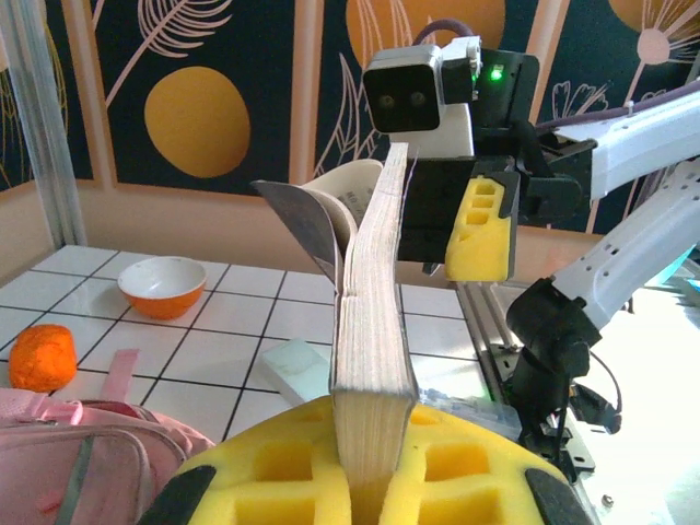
camera-to-point (481, 24) distance	64 cm
point (463, 248) or the page block farther away	point (463, 248)
